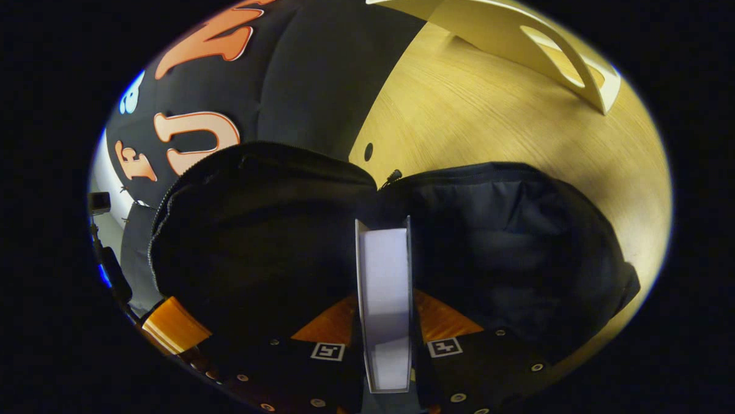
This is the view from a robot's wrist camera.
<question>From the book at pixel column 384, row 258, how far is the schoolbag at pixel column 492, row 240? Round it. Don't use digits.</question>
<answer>Four inches.</answer>
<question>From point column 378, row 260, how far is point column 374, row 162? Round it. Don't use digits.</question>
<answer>Sixteen inches.</answer>
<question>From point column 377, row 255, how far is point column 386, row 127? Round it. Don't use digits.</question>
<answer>Sixteen inches.</answer>
